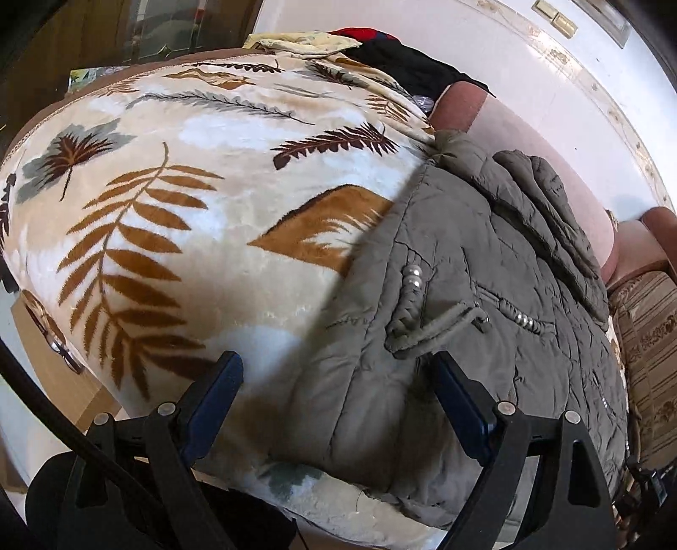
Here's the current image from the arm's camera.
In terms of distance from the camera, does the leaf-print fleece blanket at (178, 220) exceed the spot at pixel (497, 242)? no
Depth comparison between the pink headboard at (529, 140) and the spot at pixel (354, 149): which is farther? the pink headboard at (529, 140)
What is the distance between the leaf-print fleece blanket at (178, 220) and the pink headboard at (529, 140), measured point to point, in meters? 0.789m
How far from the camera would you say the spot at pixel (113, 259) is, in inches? 4.3in
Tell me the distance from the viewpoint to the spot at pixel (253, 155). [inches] 7.7in
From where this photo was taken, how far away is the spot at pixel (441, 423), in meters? 0.092m
